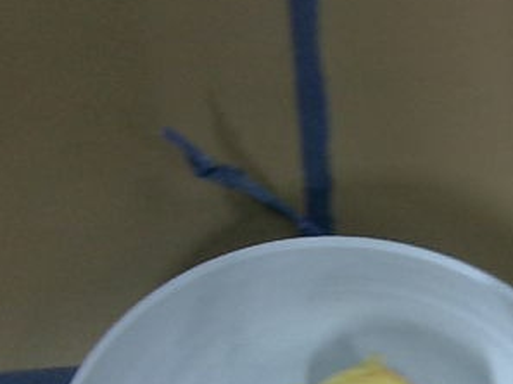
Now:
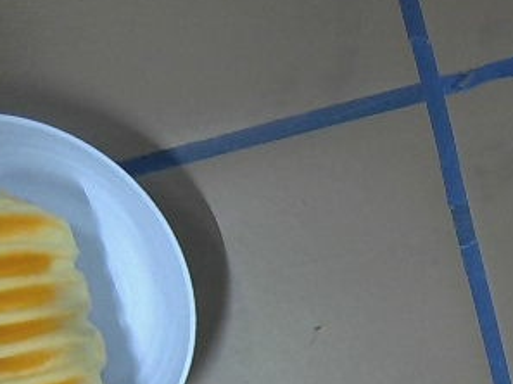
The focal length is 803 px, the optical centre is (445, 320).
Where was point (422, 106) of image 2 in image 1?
out of view
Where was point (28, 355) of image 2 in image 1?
out of view
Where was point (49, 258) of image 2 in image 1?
out of view
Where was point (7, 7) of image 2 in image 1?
[449, 69]
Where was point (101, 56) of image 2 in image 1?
out of view
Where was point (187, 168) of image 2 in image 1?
out of view
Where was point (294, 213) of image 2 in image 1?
out of view
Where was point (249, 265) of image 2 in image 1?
out of view
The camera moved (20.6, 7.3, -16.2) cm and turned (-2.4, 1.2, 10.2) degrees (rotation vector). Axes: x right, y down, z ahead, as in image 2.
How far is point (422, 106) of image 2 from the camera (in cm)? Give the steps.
In image 1: out of view, so can't triangulate
Depth ≈ 42.2 cm
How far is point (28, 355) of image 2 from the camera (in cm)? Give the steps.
In image 1: out of view, so can't triangulate
Depth ≈ 40.4 cm
